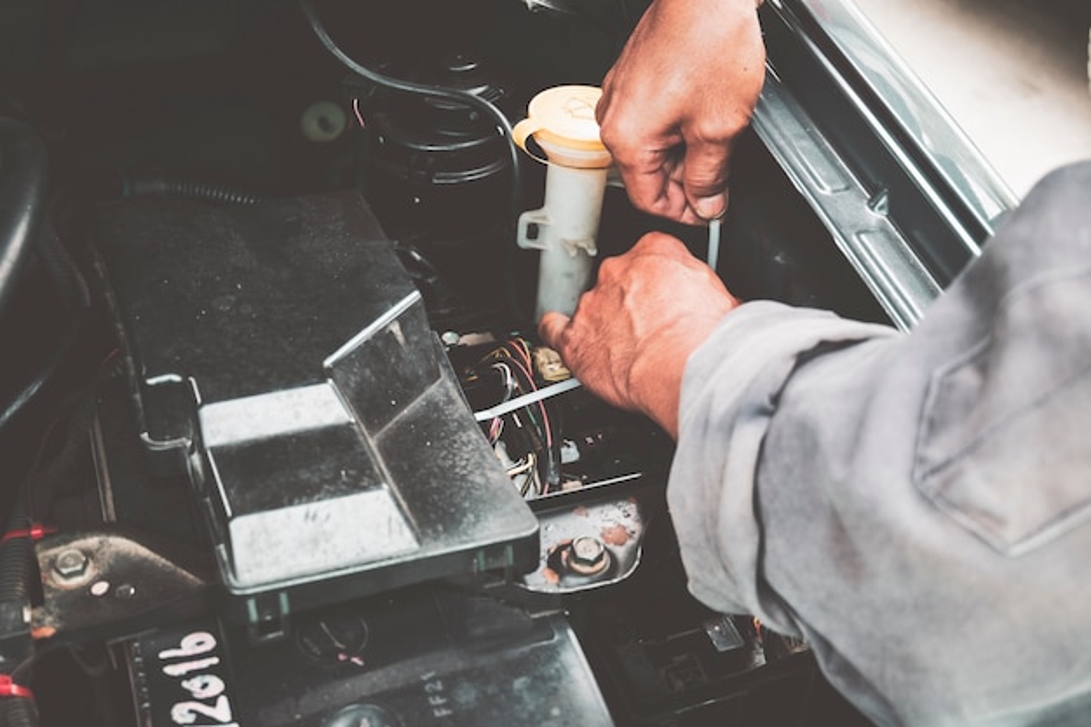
Q: How wide is the yellow reservoir cap, so I know how far to open the claw? In centimeters, please. No need to be exact. Digits only.
A: 6
Q: Is the coolant reservoir tank small enough across to fit a 7 centimeters opening?
A: Yes
Q: Could you tell me whether the wire bundle would fit into a gap 7 centimeters wide?
A: Yes
